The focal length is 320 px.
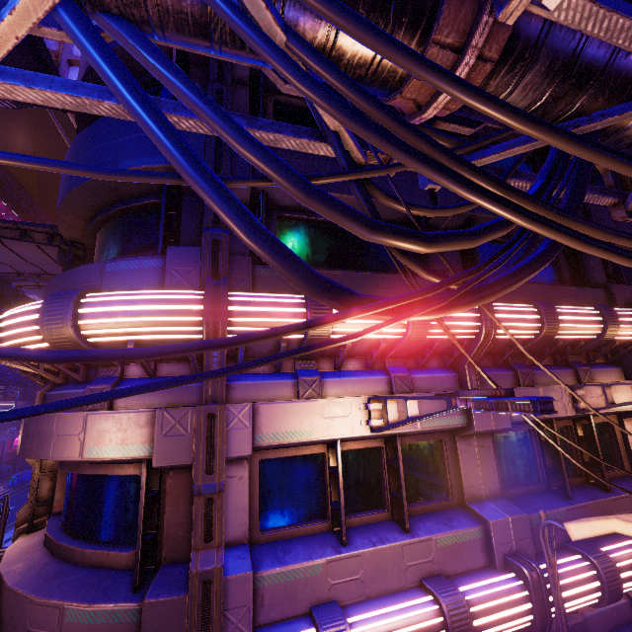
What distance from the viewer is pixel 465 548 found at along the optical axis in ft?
17.9

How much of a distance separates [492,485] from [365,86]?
7.25m

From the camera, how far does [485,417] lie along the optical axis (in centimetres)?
606

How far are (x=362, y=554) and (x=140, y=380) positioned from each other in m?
4.49

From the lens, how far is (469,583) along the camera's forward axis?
201 inches

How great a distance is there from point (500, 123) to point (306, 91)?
3.11 metres

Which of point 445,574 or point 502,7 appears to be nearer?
point 502,7

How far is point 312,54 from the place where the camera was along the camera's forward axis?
250cm

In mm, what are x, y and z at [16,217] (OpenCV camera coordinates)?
(-46029, -15090, 48531)

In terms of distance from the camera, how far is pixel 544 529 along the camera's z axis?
4.88 m

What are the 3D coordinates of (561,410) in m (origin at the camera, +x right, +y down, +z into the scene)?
(5.30, 2.04, 6.82)

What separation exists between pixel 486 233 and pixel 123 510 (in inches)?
249

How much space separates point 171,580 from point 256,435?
6.61 feet

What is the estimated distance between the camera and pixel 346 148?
3662mm

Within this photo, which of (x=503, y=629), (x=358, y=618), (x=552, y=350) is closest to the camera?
(x=358, y=618)

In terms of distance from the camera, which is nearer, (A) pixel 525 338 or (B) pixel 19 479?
(A) pixel 525 338

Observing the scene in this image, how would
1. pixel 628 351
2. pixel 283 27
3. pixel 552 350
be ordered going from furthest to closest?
pixel 628 351, pixel 552 350, pixel 283 27

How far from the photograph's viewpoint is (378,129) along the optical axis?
230cm

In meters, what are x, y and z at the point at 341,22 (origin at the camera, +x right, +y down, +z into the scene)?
(0.18, -2.13, 2.29)

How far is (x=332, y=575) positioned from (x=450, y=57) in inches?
263

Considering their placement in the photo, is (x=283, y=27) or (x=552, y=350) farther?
(x=552, y=350)

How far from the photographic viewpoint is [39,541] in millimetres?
5613

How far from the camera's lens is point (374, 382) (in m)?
6.03
